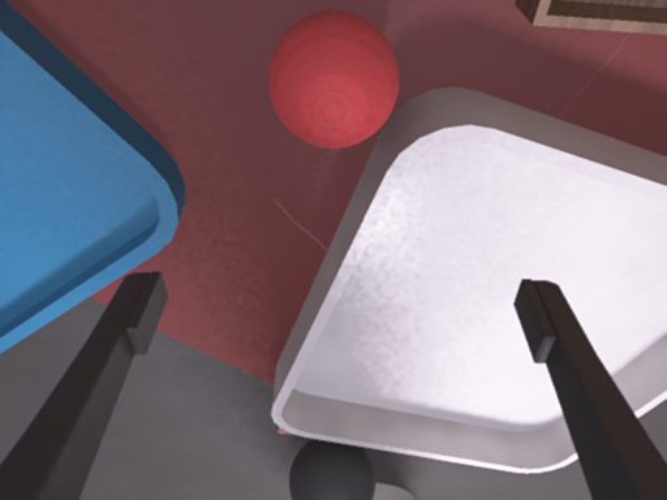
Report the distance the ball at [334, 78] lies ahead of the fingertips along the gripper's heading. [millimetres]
58 millimetres

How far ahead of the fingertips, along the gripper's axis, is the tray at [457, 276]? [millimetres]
99 millimetres

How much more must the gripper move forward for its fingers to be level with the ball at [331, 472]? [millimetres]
72 millimetres

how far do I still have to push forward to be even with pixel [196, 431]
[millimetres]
106 millimetres

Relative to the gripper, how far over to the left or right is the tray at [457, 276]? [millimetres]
right 55 millimetres

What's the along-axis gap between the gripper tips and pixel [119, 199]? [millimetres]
95 millimetres

